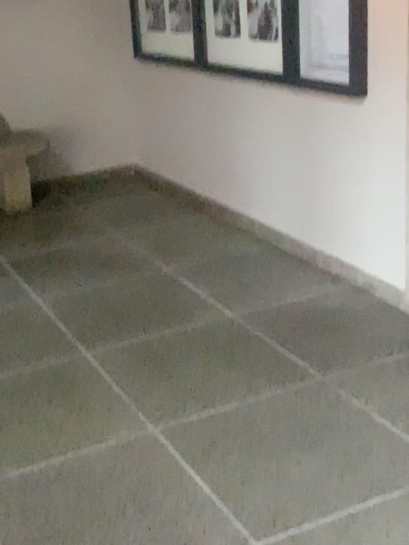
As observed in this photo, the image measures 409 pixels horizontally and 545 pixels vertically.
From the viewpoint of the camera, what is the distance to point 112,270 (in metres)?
4.47

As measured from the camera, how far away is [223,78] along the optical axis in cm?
482

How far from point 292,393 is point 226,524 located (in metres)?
0.78

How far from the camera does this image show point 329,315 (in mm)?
3828

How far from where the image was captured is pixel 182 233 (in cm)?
494

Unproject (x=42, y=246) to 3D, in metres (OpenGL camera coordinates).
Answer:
(-0.92, 0.15, -4.89)

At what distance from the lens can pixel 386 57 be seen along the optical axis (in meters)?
3.60

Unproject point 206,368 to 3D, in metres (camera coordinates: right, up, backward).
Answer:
(0.01, -0.37, -3.43)

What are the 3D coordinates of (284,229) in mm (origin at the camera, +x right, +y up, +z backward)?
(419, 228, -4636)

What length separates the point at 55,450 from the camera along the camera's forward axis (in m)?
2.93

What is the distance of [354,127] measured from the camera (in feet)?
12.9

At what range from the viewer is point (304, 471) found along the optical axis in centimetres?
277

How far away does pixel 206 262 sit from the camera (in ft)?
14.8
